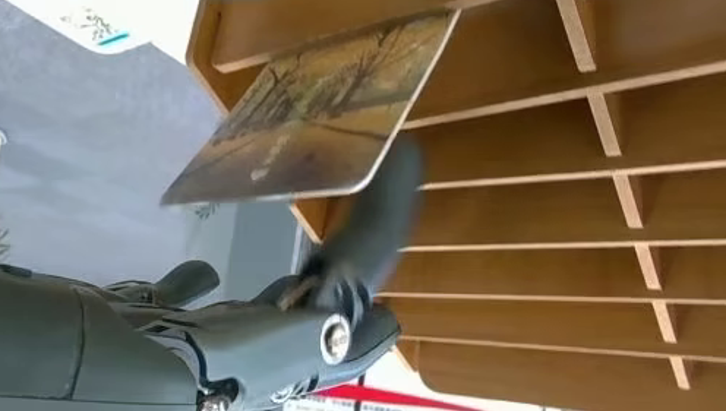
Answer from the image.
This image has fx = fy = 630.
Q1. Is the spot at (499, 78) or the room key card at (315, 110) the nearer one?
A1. the room key card at (315, 110)

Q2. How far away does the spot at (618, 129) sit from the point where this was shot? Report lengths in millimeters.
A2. 157 mm

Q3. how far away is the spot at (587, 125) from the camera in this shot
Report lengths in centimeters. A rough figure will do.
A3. 17 cm

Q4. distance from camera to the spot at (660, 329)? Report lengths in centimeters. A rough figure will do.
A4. 21 cm

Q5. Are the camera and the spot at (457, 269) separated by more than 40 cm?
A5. no

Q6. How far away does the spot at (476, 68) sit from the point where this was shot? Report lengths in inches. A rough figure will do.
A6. 6 in

